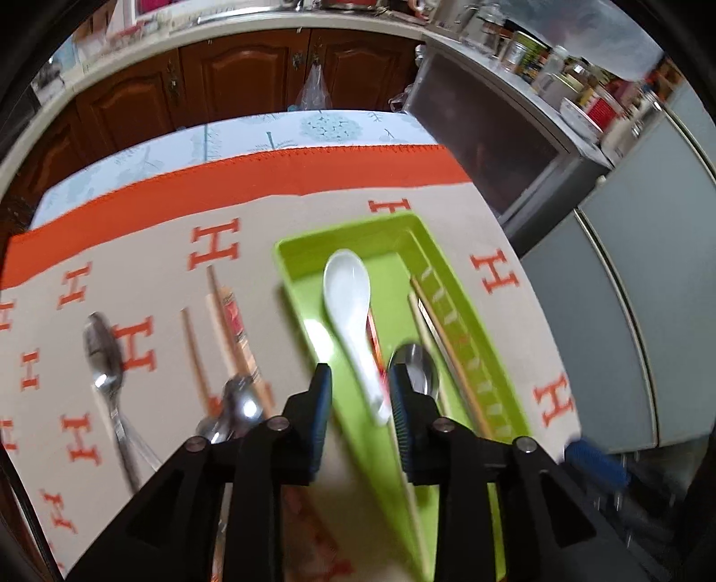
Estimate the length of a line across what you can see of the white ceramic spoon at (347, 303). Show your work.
Real span ≈ 11.3 cm
Endpoints: (339, 250), (364, 399)
Apparent span = sqrt((364 - 339)^2 + (399 - 250)^2) = 151 px
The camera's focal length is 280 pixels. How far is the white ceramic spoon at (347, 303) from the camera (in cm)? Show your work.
Distance from the camera = focal length * real span / apparent span = 280 * 11.3 / 151 = 21.0 cm
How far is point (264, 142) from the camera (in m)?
0.29
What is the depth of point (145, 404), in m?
0.15
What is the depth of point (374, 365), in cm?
19.8
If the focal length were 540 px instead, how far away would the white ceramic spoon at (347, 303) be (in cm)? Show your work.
Distance from the camera = focal length * real span / apparent span = 540 * 11.3 / 151 = 40.4 cm
